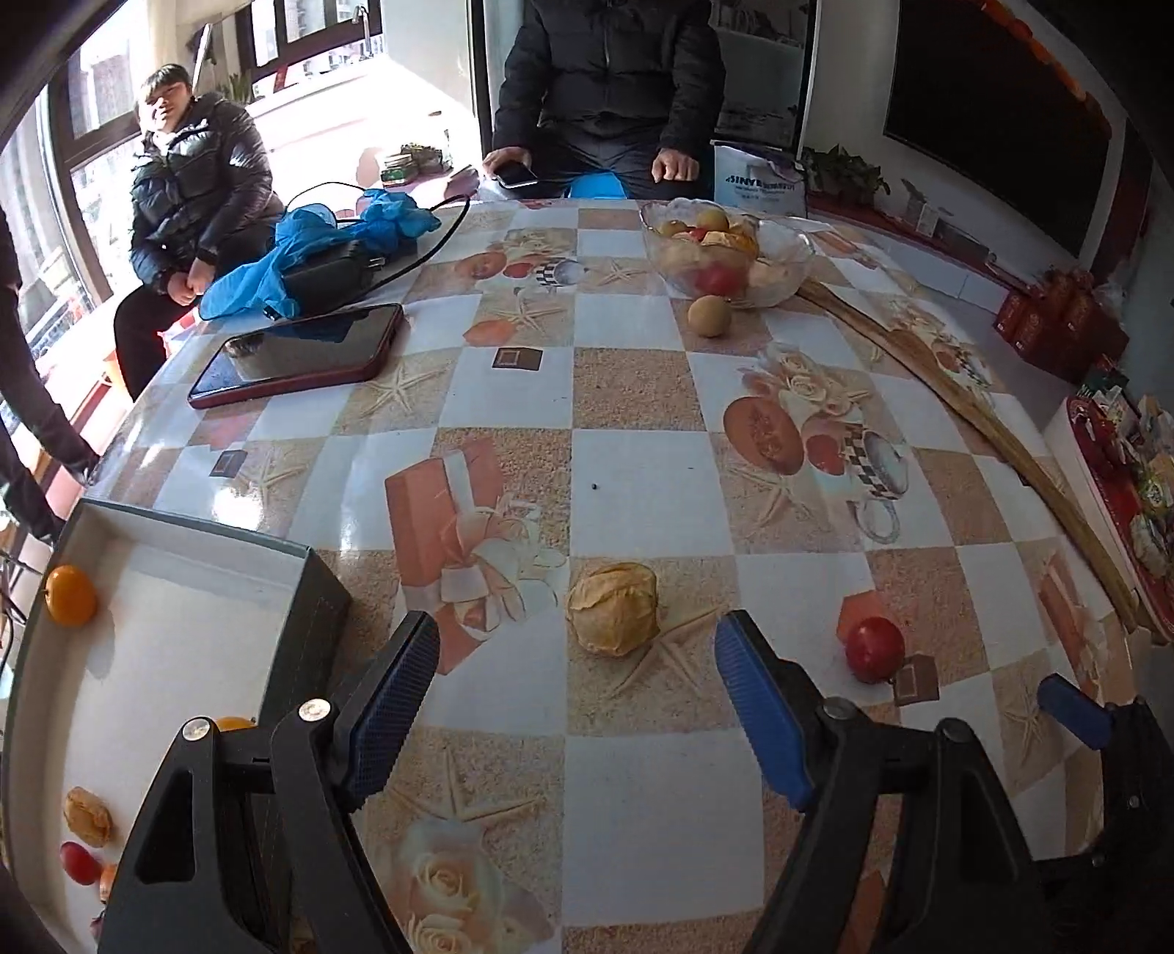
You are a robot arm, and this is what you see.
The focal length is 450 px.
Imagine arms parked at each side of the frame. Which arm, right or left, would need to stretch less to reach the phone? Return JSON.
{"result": "left"}
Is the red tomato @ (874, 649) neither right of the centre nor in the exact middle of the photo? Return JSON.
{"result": "no"}
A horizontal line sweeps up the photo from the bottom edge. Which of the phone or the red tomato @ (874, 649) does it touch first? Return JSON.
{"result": "the red tomato"}
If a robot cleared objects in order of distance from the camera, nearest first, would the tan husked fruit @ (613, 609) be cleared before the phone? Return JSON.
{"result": "yes"}
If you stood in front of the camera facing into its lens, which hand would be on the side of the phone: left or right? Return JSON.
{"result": "right"}
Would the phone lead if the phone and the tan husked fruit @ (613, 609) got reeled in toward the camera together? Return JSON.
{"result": "no"}
